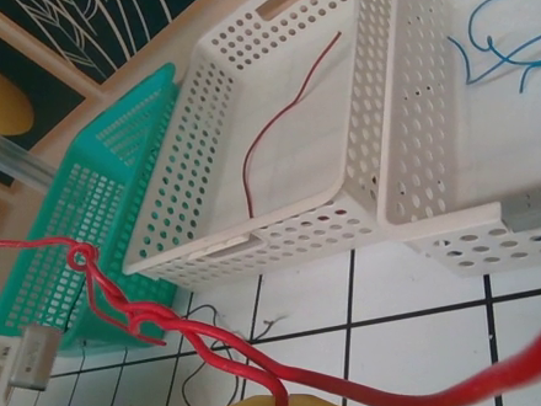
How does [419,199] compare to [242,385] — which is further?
[242,385]

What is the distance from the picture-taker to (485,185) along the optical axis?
322mm

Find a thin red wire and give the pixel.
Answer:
[269,124]

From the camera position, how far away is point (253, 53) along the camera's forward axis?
0.623 metres

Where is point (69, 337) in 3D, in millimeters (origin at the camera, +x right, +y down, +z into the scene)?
(-171, 115, 405)

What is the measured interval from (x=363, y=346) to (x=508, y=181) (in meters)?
0.144

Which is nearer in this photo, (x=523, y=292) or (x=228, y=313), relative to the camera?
(x=523, y=292)

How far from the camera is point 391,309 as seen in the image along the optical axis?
12.80 inches

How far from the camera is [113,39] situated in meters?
0.679

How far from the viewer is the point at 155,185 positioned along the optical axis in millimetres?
504

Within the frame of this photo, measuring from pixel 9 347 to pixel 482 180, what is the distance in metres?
0.333

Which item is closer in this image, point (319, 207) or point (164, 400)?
point (319, 207)

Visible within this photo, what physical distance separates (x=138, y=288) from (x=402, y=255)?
26.2 cm

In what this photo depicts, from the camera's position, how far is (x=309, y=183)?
455 millimetres

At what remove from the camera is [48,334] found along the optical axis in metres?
0.321

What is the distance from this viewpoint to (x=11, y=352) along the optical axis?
308 mm

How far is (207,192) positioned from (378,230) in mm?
259

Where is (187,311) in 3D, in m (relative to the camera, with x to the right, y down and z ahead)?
(-0.085, 0.111, 0.489)
